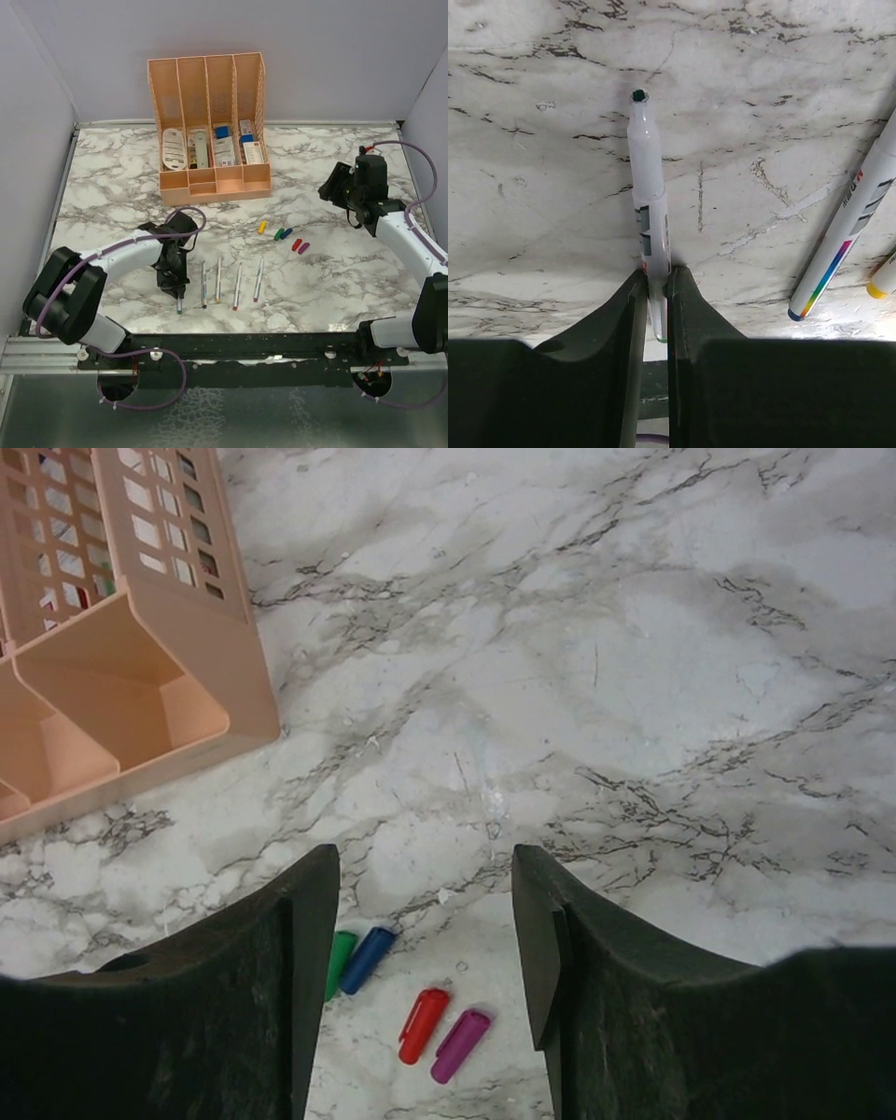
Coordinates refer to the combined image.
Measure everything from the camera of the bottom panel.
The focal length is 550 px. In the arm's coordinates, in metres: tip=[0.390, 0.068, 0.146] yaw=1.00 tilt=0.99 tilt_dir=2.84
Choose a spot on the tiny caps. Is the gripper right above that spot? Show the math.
Tiny caps: pixel (421, 1022)
Where the gripper would land: (531, 838)
Offset right in the image ≈ -0.055 m
Offset up in the image ≈ -0.094 m
Image right, in the arm's axes = (cos(yaw), sin(yaw)) = (cos(1.00), sin(1.00)) = (0.540, 0.841)
Image up, in the arm's axes = (-sin(yaw), cos(yaw)) = (-0.841, 0.540)
Move = offset right * image right + offset up * image up = -0.055 * (0.540, 0.841) + (-0.094) * (-0.841, 0.540) = (0.049, -0.097) m
Target = tip + move = (0.390, 0.068) + (0.049, -0.097) = (0.439, -0.029) m
Distance to move = sqrt(0.049^2 + (-0.097)^2) = 0.109 m
Lined up (within 0.02 m)? 0.109 >= 0.02, so no
